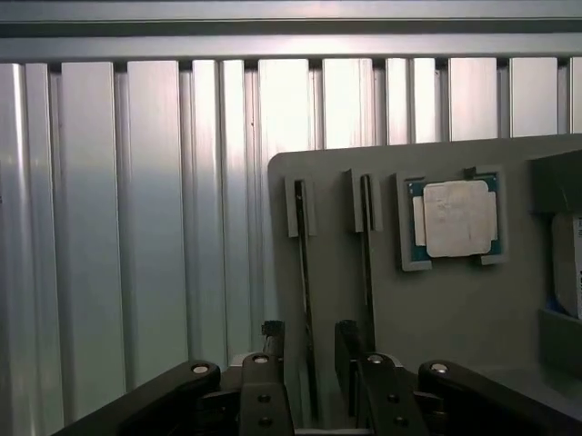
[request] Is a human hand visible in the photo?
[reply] No, there is no human hand visible in the photo.
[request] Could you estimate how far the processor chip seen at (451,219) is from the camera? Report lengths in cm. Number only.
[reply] 20.4
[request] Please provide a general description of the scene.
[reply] A grey plate holding two thin upright boards and a square chip-like component rests on a ridged, metallic surface. The black fingers of a gripper extend into view from the bottom, and part of a darker holder is visible at the right edge.
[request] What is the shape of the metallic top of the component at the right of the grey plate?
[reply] It is roughly square with rounded corners and small extensions at its sides.
